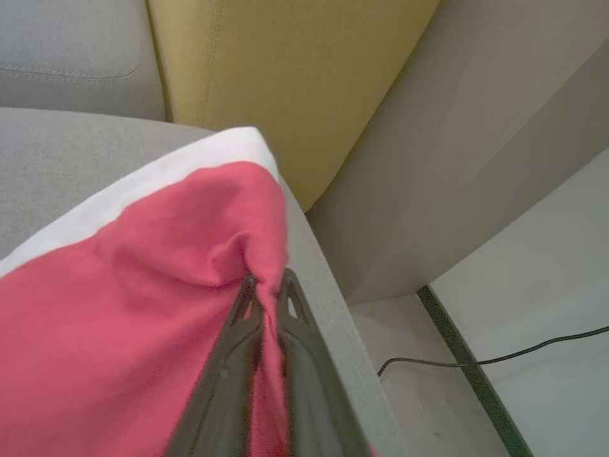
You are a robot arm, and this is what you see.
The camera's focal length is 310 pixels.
Tell me the distance from the viewpoint to the yellow back cushion located at (266, 70). [millimetres] Answer in JSON. -> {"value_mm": 402}
distance from the yellow back cushion located at (266, 70) to the spot at pixel (356, 48)? [millimetres] Answer in JSON. -> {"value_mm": 120}
hey which is further back, the spot at pixel (52, 46) or the spot at pixel (368, 268)
Answer in JSON. -> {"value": "spot at pixel (368, 268)"}
If you measured from the camera, would the spot at pixel (195, 58) or the spot at pixel (524, 390) be closer? Answer in JSON. -> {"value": "spot at pixel (195, 58)"}
quick q: the spot at pixel (515, 78) farther from cam than the spot at pixel (425, 49)? Answer in JSON. -> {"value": false}
